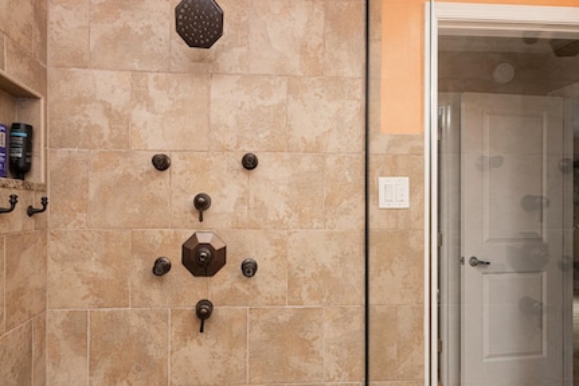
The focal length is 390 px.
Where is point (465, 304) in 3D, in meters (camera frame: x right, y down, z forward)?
(0.52, 0.34, 1.23)

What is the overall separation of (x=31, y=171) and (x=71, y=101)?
0.96ft

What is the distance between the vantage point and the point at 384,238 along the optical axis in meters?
1.49

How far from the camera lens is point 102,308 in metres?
1.34

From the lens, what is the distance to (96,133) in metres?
1.36

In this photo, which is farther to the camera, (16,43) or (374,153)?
(374,153)

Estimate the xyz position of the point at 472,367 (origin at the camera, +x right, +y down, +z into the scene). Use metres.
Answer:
(0.53, 0.51, 1.19)

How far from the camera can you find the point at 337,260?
1.52 meters

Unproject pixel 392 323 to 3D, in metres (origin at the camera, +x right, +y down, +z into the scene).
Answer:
(0.37, 0.48, 1.45)

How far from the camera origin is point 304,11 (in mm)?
1539

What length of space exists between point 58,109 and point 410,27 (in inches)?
50.2

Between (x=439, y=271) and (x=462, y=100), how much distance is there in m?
0.53

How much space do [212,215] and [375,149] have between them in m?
0.66

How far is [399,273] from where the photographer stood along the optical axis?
144 centimetres

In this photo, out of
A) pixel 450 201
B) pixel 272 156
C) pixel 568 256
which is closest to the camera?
pixel 568 256

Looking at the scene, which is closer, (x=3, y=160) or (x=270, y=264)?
(x=3, y=160)

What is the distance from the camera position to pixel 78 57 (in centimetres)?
136

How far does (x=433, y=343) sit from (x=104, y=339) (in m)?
1.15

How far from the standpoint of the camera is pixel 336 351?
1501 millimetres

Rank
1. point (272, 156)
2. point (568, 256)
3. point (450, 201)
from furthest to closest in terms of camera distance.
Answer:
1. point (272, 156)
2. point (450, 201)
3. point (568, 256)

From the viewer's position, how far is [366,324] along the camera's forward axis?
153 centimetres

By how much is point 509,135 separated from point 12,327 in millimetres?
1540

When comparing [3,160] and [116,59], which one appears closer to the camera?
[3,160]
